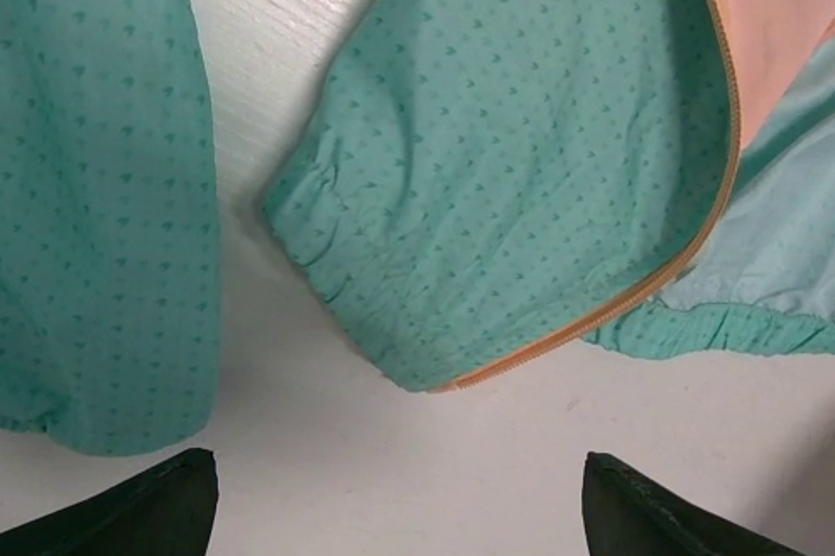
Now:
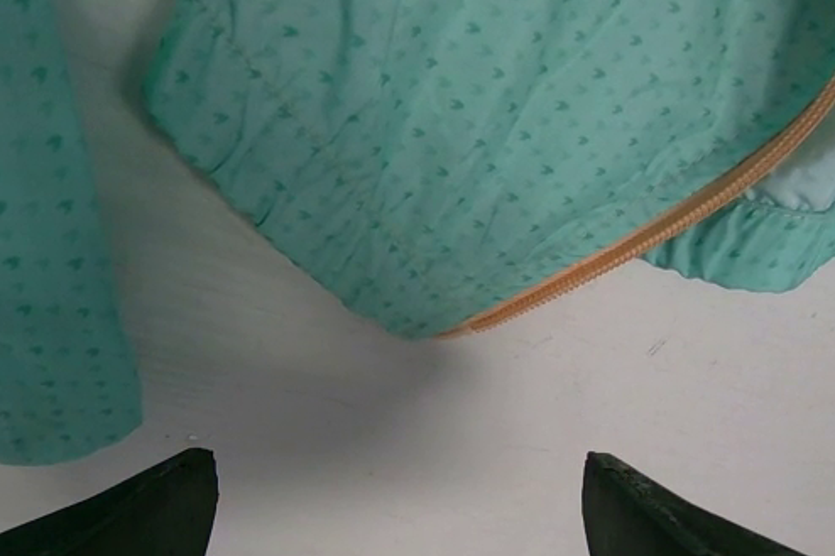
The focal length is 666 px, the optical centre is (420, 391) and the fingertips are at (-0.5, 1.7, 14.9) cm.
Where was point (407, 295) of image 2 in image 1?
[417, 357]
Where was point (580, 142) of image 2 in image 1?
[542, 260]
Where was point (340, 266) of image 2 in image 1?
[375, 334]
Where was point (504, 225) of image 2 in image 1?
[488, 312]
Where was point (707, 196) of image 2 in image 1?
[624, 298]
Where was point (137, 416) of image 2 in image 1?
[205, 421]
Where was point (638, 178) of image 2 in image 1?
[579, 284]
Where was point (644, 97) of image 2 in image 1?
[584, 232]
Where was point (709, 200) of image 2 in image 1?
[626, 301]
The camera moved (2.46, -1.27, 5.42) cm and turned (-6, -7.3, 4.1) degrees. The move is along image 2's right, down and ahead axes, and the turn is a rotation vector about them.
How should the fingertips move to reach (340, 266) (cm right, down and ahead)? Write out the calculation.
In image 1: (375, 334)
Lens distortion: small
Corrected for the turn = (375, 334) rotated by (6, 7.3, -4.1) degrees = (453, 263)
Shift in x = 453 - 340 = 113 px
Pixels from centre = 453 - 420 = 33 px
Depth = (focal length · move right - pixels from centre · move ahead) / shift = (666 · 2.46 - 33 · 5.42) / 113 = (1638.36 - 178.86) / 113 = 1459.5 / 113 = 12.9 cm
Right of the camera = (x - centre x) · depth / focal length = (340 - 420) · 12.9 / 666 = -1.5 cm
Down from the camera = (y - centre y) · depth / focal length = (266 - 391) · 12.9 / 666 = -2.4 cm
Offset = (right, down, depth) - fingertips = (-1.5, -2.4, 12.9) - (-0.5, 1.7, 14.9) = (-1.0, -4.1, -2.0) cm
Between the fingers? no
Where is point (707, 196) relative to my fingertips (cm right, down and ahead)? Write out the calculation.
In image 1: (624, 298)
Lens distortion: small
Corrected for the turn = (624, 298) rotated by (6, 7.3, -4.1) degrees = (716, 200)
Shift in x = 716 - 707 = 9 px, too small to triangulate
Depth ≈ 15.3 cm
Right of the camera = (x - centre x) · depth / focal length = (707 - 420) · 15.3 / 666 = 6.6 cm
Down from the camera = (y - centre y) · depth / focal length = (196 - 391) · 15.3 / 666 = -4.5 cm
Offset = (right, down, depth) - fingertips = (6.6, -4.5, 15.3) - (-0.5, 1.7, 14.9) = (7.1, -6.2, 0.4) cm
Between the fingers? no
